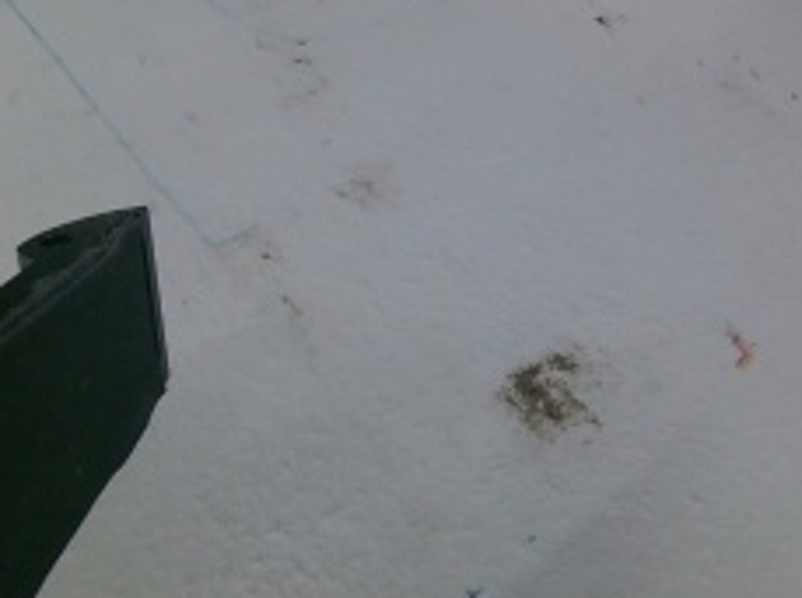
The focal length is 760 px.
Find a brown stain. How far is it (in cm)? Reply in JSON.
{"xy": [551, 393], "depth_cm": 17.9}
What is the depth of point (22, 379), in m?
0.07
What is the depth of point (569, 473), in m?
0.17
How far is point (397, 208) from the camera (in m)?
0.21
